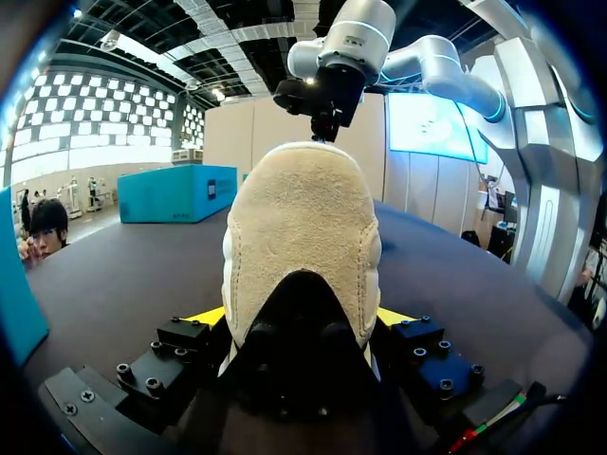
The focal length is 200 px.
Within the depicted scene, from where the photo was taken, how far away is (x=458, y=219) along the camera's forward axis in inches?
86.18

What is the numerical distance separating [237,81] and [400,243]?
6.790 metres

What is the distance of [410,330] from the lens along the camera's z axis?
0.072 metres

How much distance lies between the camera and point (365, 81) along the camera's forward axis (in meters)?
0.201

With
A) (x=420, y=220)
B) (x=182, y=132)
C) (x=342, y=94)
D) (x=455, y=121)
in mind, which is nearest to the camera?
(x=342, y=94)

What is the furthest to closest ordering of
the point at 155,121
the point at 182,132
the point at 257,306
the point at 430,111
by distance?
the point at 182,132
the point at 155,121
the point at 430,111
the point at 257,306

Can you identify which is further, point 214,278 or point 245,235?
point 214,278

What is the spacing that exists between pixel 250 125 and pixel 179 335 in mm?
2620

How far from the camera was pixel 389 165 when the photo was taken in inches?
80.14

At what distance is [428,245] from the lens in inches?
12.93

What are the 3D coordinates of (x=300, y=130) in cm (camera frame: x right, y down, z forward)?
(-2.1, -118.6, 212.9)

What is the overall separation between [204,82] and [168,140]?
7.046 ft

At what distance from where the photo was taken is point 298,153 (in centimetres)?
8.1

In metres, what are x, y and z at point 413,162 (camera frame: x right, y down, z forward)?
(1.379, -0.856, 2.090)

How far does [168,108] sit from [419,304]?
23.623ft

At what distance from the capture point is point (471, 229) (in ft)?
6.903

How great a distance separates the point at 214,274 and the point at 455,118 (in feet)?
7.076

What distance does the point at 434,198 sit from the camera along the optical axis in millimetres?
2181

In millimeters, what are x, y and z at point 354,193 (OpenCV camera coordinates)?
(22, -16, 83)

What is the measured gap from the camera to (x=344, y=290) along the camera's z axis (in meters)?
0.079

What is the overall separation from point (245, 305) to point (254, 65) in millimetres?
6054

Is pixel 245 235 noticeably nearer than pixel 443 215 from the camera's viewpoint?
Yes

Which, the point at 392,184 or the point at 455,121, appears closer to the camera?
the point at 455,121
